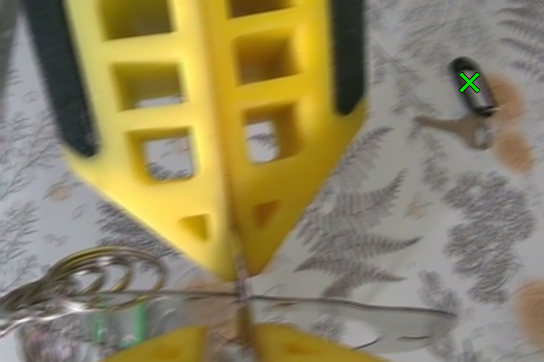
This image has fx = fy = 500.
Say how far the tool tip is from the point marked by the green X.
0.314 meters.
